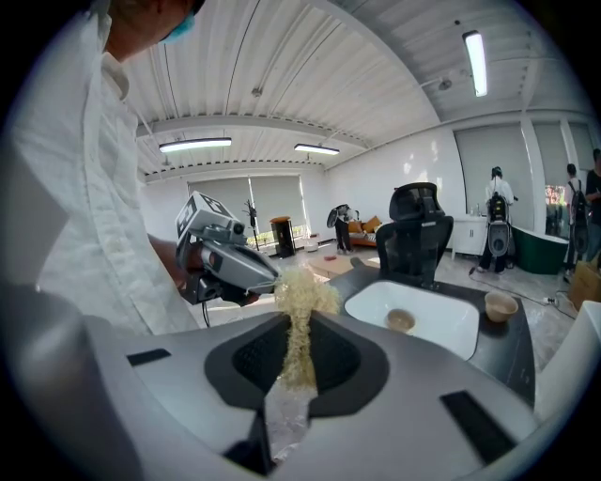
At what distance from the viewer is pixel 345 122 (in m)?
2.31

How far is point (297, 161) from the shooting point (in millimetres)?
4166

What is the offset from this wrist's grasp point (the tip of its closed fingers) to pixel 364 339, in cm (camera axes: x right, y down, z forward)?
(4.0, -0.1, -4.3)

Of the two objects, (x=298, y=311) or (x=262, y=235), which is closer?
(x=298, y=311)

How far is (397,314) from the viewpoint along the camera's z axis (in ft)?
1.57

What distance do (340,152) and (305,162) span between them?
123.1 centimetres

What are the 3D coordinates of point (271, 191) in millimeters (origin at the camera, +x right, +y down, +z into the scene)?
(-922, -1538, 4118)

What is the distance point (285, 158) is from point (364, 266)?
409.0 cm

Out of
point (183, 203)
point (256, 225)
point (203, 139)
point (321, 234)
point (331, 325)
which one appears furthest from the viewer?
point (321, 234)

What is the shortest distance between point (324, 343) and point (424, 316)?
56.5cm

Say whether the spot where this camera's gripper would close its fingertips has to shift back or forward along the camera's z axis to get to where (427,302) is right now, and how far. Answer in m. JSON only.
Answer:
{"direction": "forward", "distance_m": 0.304}

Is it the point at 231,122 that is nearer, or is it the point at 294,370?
the point at 294,370

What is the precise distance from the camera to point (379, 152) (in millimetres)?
3117

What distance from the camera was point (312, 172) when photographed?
4.55m

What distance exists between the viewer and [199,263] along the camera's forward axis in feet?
0.51

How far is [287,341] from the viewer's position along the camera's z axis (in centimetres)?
9.8

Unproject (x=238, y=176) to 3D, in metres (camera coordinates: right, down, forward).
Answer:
(-1.784, -1.825, 3.539)

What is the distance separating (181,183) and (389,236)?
4.27 metres

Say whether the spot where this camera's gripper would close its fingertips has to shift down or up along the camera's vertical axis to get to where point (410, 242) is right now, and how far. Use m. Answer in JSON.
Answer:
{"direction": "up", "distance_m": 0.047}

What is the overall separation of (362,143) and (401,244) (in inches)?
147.71

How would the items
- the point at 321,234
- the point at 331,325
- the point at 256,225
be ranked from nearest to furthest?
the point at 331,325 → the point at 256,225 → the point at 321,234

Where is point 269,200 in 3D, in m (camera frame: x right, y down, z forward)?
(-0.970, -1.239, 4.116)

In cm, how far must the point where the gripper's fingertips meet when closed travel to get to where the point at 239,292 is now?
10.6

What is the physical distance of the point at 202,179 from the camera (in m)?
3.08

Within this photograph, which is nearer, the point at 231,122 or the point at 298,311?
the point at 298,311

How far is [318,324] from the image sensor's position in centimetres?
9.2

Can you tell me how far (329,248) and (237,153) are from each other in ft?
11.87
